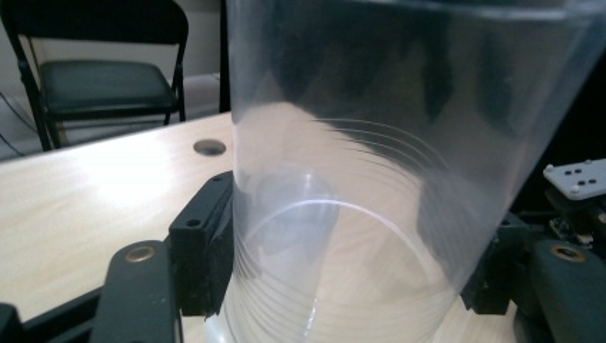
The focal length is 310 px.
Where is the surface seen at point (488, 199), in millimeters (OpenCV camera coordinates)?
(37, 5, 61)

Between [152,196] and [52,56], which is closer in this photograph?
[152,196]

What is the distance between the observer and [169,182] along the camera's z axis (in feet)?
1.312

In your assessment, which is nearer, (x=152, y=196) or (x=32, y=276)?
(x=32, y=276)

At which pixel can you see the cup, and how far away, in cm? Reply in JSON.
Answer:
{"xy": [372, 177], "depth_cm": 5.8}

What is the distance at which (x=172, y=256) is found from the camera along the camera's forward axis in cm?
6.9

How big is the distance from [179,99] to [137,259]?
3.821 feet

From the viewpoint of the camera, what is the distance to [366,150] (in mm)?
56

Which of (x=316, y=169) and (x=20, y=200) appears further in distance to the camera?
(x=20, y=200)

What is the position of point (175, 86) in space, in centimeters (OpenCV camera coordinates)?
(-47.1, -31.4, 113.6)

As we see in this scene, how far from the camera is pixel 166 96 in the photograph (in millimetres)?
1081

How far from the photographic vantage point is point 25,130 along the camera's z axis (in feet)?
3.897

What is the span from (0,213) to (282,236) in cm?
38.7

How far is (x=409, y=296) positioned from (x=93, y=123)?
63.23 inches

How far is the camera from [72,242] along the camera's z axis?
302 millimetres

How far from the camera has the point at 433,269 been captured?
68mm

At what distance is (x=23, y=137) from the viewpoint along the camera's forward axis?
1.197 meters

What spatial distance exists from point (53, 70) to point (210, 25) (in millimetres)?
857
